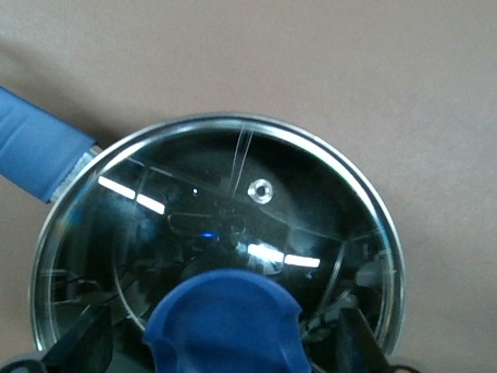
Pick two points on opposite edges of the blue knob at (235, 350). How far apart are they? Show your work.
Physical size: about 5.2 cm
Opposite edges: (154, 365), (300, 339)
Apparent size = sqrt((300 - 154)^2 + (365 - 339)^2) = 148 px
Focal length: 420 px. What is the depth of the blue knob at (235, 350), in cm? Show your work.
Depth = focal length * physical size / apparent size = 420 * 5.2 / 148 = 14.8 cm
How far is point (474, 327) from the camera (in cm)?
29.2
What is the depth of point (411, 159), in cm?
28.3
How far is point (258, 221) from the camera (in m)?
0.19
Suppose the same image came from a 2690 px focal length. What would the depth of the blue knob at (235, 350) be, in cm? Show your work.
Depth = focal length * physical size / apparent size = 2690 * 5.2 / 148 = 94.5 cm
